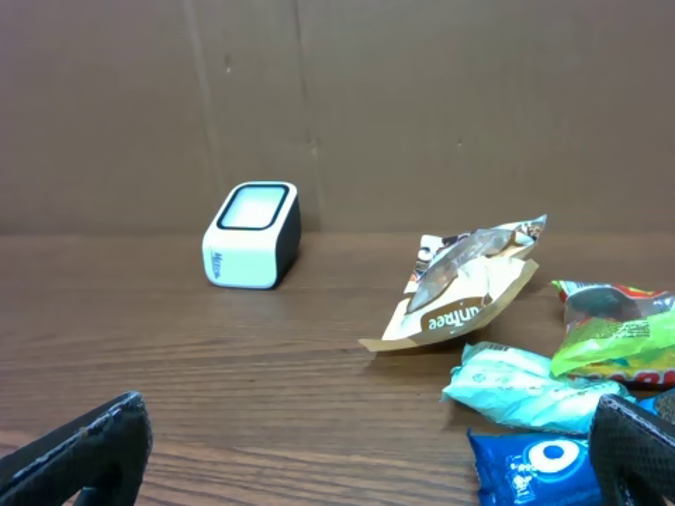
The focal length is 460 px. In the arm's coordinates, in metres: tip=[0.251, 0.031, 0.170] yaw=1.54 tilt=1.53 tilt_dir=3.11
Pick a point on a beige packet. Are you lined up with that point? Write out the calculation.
Beige packet: pixel (473, 273)
Going straight down, the gripper lands: below the image
Gap right in the image ≈ 0.082 m
Gap up in the image ≈ 0.283 m
Image right, in the arm's axes = (cos(yaw), sin(yaw)) = (cos(1.54), sin(1.54)) = (0.031, 1.000)
Image up, in the arm's axes = (-sin(yaw), cos(yaw)) = (-1.000, 0.031)
Move = gap right × image right + gap up × image up = 0.082 × (0.031, 1.000) + 0.283 × (-1.000, 0.031) = (-0.280, 0.091) m
Target = tip + move = (0.251, 0.031) + (-0.280, 0.091) = (-0.029, 0.122) m
Length of the move = √((-0.280)² + 0.091²) = 0.294 m
Lined up (within 0.02 m)? 0.294 ≥ 0.02, so no
